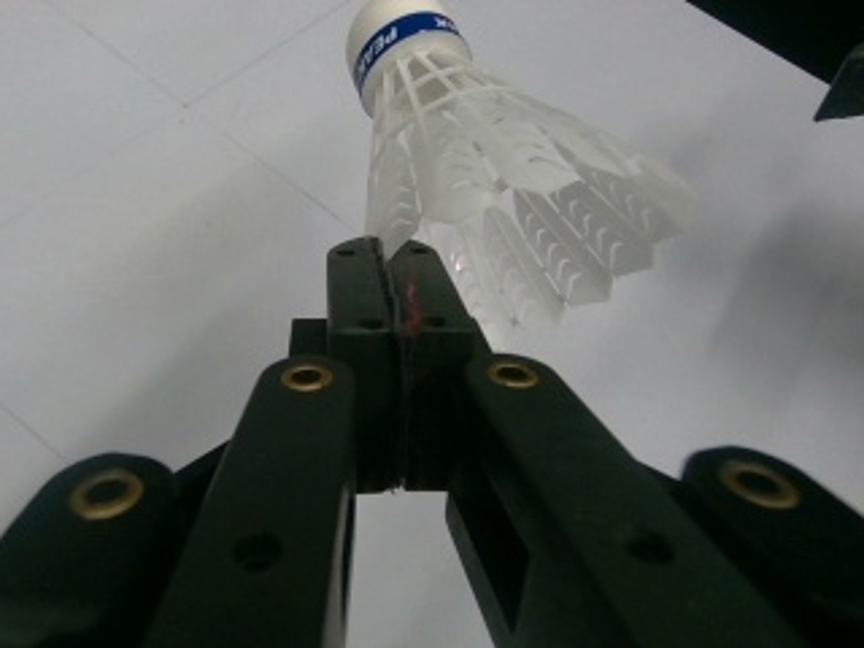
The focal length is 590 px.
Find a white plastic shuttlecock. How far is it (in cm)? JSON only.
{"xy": [454, 195], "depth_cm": 10.7}
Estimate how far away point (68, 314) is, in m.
0.177
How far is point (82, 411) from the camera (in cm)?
16.4
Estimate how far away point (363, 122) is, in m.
0.241
